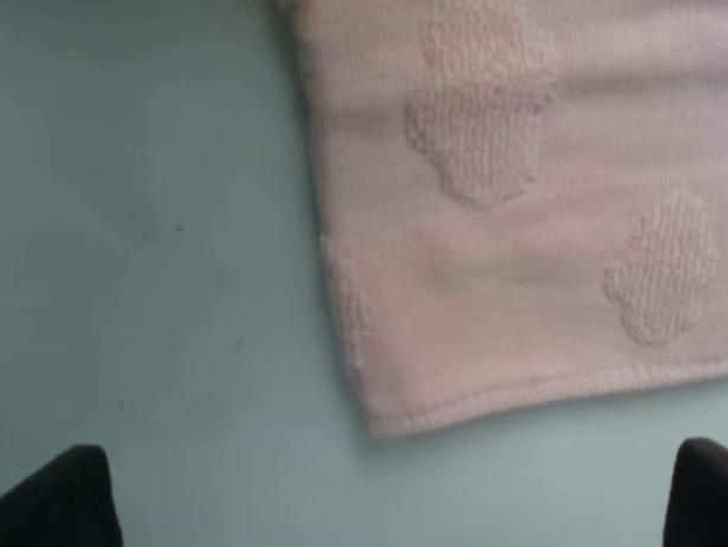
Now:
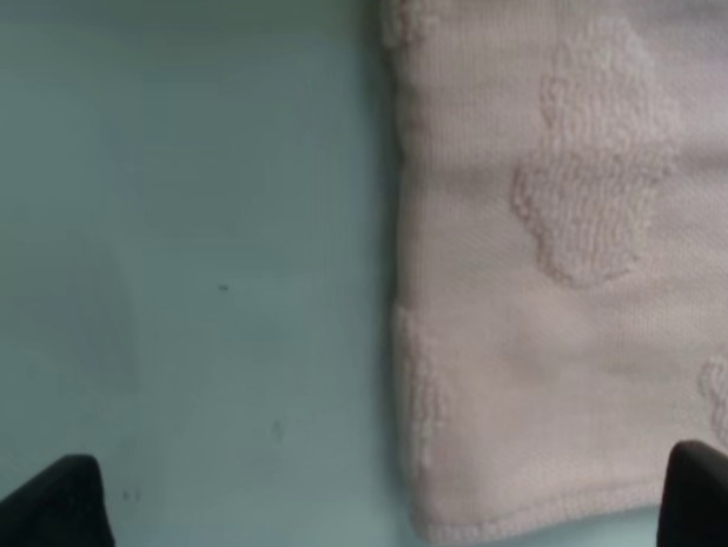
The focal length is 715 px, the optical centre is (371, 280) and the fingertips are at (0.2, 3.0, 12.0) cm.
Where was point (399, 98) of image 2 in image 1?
[298, 54]
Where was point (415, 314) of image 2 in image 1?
[333, 240]
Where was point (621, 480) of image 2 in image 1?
[540, 376]
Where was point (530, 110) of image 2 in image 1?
[412, 53]
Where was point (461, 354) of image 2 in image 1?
[378, 272]
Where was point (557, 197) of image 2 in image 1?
[448, 129]
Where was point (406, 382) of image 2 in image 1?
[333, 299]
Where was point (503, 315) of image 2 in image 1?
[414, 237]
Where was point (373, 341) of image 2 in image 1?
[308, 267]
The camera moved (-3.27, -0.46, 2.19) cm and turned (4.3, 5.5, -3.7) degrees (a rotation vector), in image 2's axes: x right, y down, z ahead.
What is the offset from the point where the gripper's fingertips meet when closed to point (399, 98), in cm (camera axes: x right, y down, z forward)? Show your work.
Match in image 1: (298, 54)
Lens distortion: small
With the camera's turn undone = (298, 54) rotated by (-4.3, -5.5, 3.7) degrees = (243, 103)
Shift in x = 243 - 399 = -156 px
Pixels from centre = 243 - 371 = -128 px
Depth = (focal length · move right - pixels from centre · move ahead) / shift = (715 · (-3.27) - (-128) · 2.19) / (-156) = (-2338.05 - (-280.32)) / (-156) = -2057.73 / (-156) = 13.2 cm
Right of the camera = (x - centre x) · depth / focal length = (399 - 371) · 13.2 / 715 = 0.5 cm
Down from the camera = (y - centre y) · depth / focal length = (98 - 280) · 13.2 / 715 = -3.4 cm
From the fingertips = (right, down, depth) - fingertips = (0.5, -3.4, 13.2) - (0.2, 3.0, 12.0) = (0.3, -6.4, 1.2) cm
Between the fingers? no
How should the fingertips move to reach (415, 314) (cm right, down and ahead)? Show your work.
Match in image 1: (333, 240)
Lens distortion: small
With the camera's turn undone = (333, 240) rotated by (-4.3, -5.5, 3.7) degrees = (265, 289)
Shift in x = 265 - 415 = -150 px
Pixels from centre = 265 - 371 = -106 px
Depth = (focal length · move right - pixels from centre · move ahead) / shift = (715 · (-3.27) - (-106) · 2.19) / (-150) = (-2338.05 - (-232.14)) / (-150) = -2105.91 / (-150) = 14.0 cm
Right of the camera = (x - centre x) · depth / focal length = (415 - 371) · 14.0 / 715 = 0.9 cm
Down from the camera = (y - centre y) · depth / focal length = (314 - 280) · 14.0 / 715 = 0.7 cm
From the fingertips = (right, down, depth) - fingertips = (0.9, 0.7, 14.0) - (0.2, 3.0, 12.0) = (0.7, -2.3, 2.0) cm
Between the fingers? no
